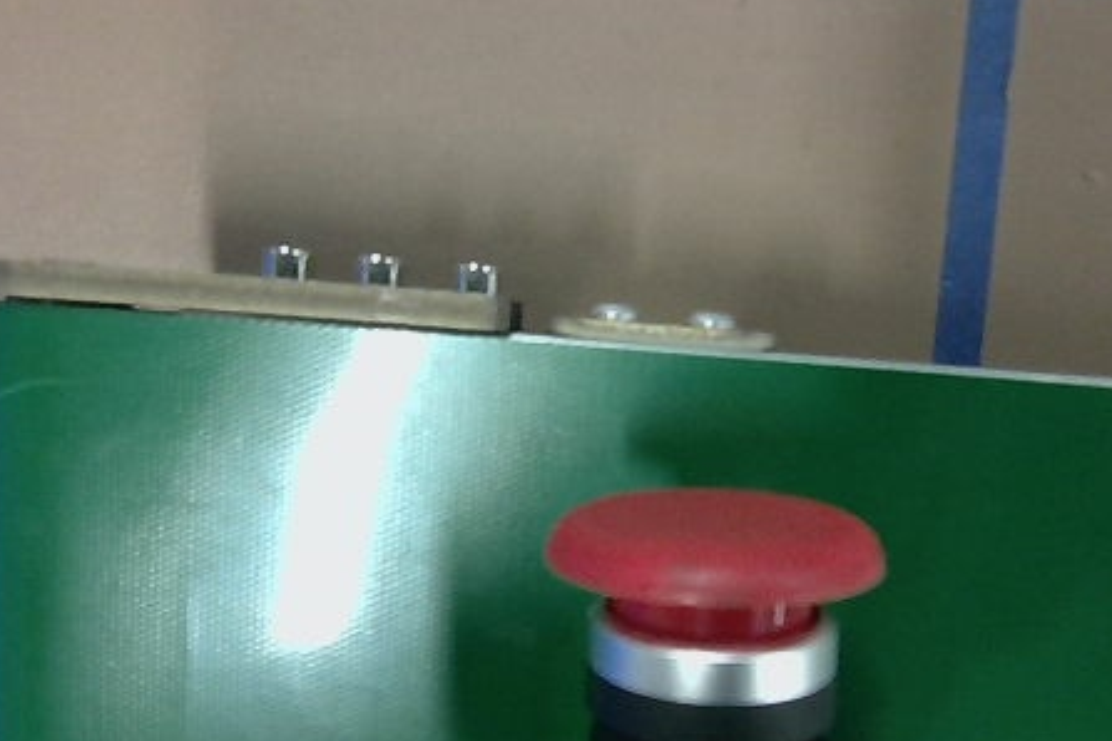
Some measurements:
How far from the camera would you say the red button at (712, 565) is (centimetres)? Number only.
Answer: 13.5
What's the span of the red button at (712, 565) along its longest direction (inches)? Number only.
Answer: 1.7
